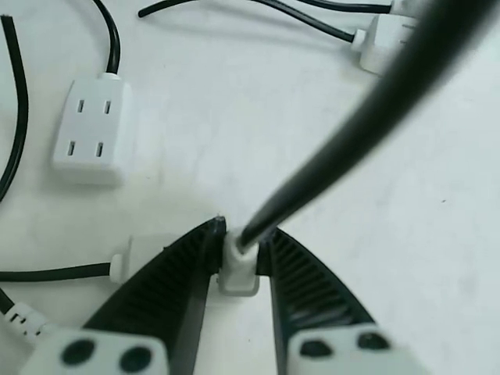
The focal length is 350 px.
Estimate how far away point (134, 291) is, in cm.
9.2
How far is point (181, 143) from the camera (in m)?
0.18
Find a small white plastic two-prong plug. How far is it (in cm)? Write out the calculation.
Location: (237, 273)
Endpoints: (223, 262), (256, 262)
Size in the image = 256 - 223 = 33 px
True size ~ 1.2 cm
Depth = focal length * true size / size in the image = 350 * 1.2 / 33 = 12.7 cm
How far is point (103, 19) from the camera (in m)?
0.20
